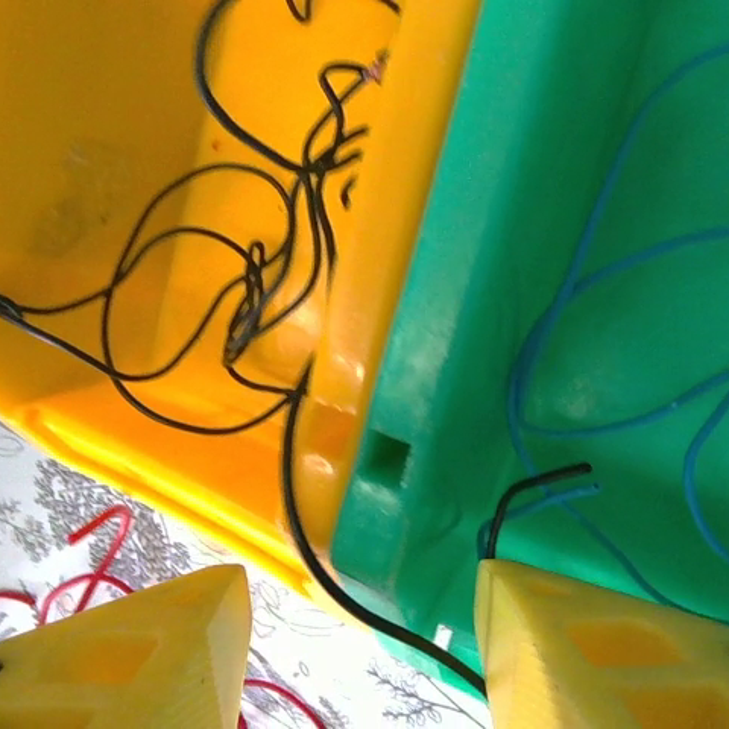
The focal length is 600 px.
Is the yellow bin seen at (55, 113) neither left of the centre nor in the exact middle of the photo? no
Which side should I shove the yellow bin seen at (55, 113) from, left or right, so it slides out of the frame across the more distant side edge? left
